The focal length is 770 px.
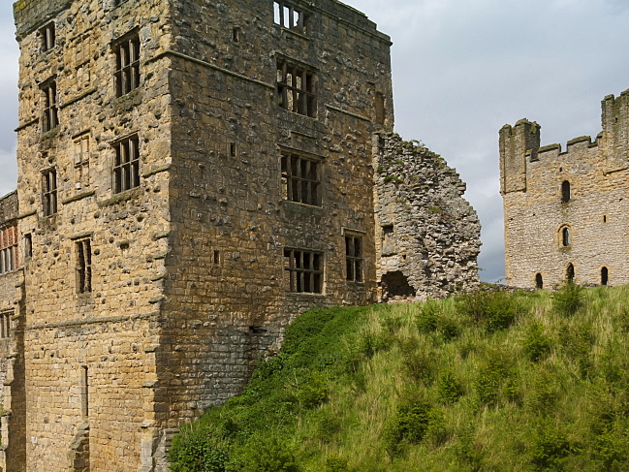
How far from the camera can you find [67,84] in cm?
2051

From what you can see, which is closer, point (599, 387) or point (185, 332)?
point (599, 387)

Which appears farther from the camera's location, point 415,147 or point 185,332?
point 415,147

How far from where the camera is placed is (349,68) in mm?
22393

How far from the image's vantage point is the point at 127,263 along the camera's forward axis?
17844mm

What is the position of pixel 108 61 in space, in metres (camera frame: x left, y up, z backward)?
(5.21, 4.41, -19.03)

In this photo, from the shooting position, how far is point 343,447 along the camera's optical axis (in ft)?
49.7

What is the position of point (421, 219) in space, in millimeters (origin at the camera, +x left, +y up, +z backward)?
(-3034, 478, -22124)

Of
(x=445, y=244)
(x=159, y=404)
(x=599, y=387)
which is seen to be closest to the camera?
(x=599, y=387)

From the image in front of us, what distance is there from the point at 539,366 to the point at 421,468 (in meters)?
3.25

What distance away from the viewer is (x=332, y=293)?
69.2 feet

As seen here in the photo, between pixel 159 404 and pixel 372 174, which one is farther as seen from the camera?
pixel 372 174

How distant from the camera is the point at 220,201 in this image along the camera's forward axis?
1806cm

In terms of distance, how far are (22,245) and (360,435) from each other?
1249 centimetres

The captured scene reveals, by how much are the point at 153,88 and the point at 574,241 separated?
28.7 m

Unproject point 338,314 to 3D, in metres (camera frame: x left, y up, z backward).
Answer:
(-0.61, -2.01, -19.85)

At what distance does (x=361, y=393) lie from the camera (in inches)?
655

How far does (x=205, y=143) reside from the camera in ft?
58.5

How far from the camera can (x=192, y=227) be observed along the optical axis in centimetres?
1738

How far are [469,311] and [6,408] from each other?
13.7 meters

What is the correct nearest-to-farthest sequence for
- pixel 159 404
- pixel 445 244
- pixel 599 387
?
pixel 599 387
pixel 159 404
pixel 445 244

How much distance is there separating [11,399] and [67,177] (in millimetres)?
6916

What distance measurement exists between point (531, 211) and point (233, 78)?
89.5 ft
